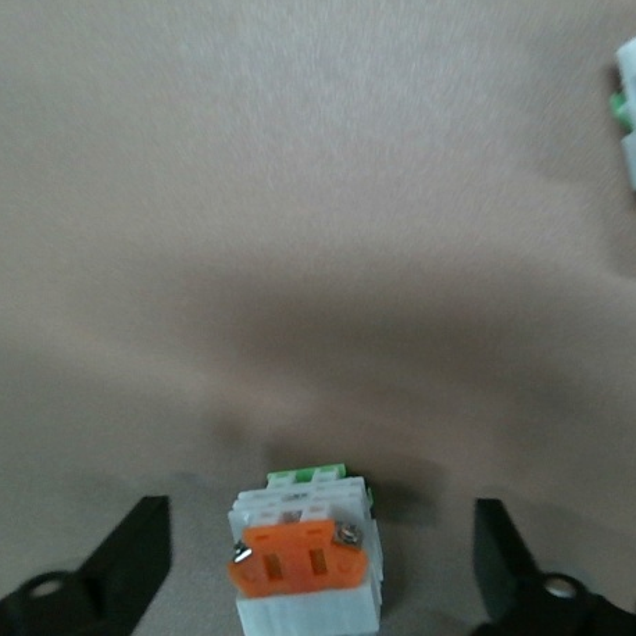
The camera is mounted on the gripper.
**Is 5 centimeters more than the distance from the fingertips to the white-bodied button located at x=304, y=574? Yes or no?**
Yes.

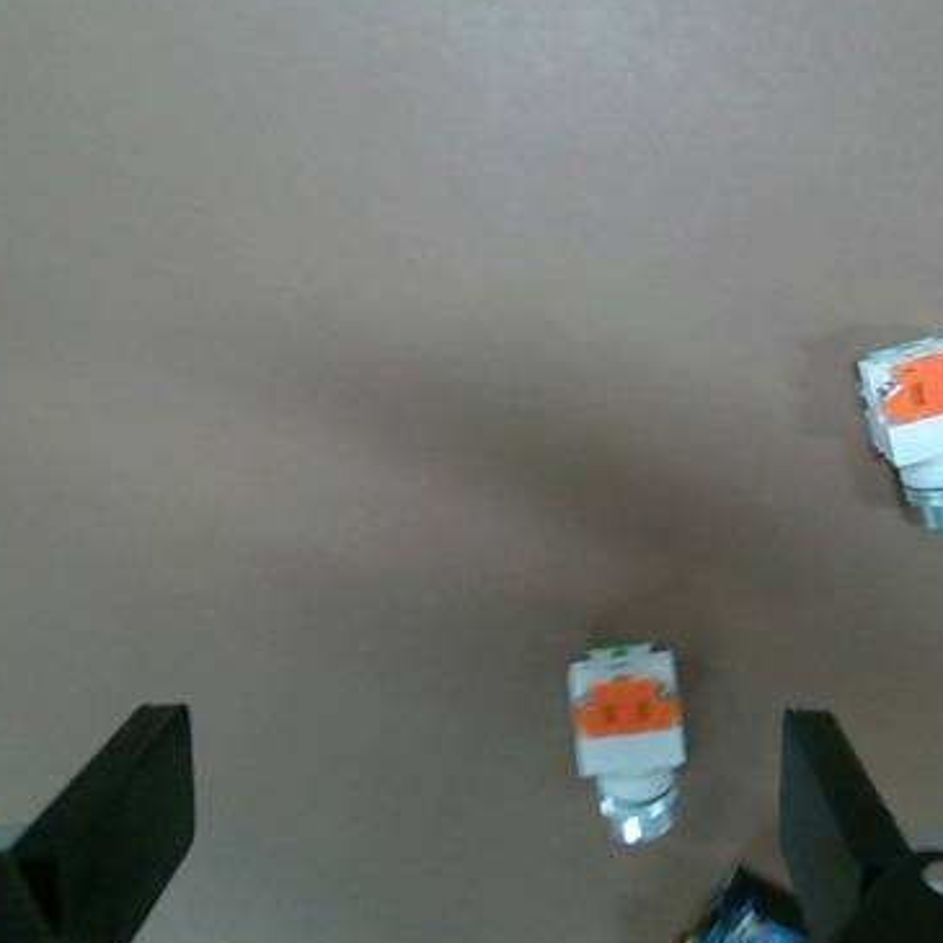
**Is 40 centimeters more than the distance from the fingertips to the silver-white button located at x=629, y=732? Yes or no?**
Yes.

